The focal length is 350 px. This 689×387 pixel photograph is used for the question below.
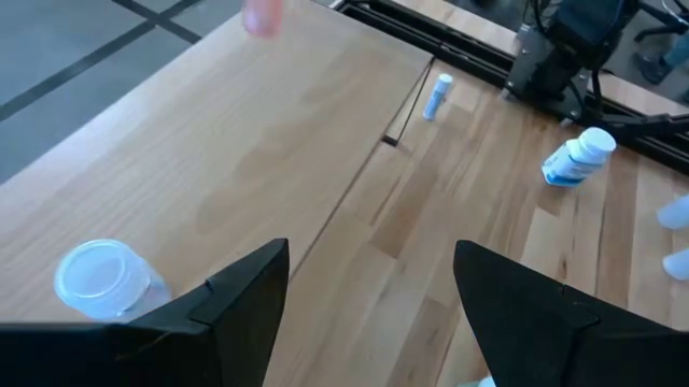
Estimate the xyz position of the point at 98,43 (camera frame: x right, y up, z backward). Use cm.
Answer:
(-120.3, 74.3, -166.8)

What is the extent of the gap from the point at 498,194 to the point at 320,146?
0.975ft

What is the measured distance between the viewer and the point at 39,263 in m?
0.205

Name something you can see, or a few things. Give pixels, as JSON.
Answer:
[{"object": "clear white-capped bottle", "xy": [102, 282]}]

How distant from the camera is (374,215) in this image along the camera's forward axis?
1.391 feet

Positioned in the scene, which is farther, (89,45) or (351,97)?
(89,45)

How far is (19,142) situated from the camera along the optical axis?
133.7cm

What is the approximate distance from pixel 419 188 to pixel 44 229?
37.1 cm

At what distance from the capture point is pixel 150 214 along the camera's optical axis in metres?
0.231

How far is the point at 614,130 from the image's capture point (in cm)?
54.0

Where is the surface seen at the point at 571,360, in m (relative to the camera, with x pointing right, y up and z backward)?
(0.039, -0.029, -0.060)

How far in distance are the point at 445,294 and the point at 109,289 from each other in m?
0.323

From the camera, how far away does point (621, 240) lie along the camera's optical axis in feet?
1.492

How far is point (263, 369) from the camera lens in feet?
0.274

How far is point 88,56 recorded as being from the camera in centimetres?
161.4

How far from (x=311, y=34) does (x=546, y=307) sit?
34.1 cm

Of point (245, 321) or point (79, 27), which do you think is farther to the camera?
point (79, 27)
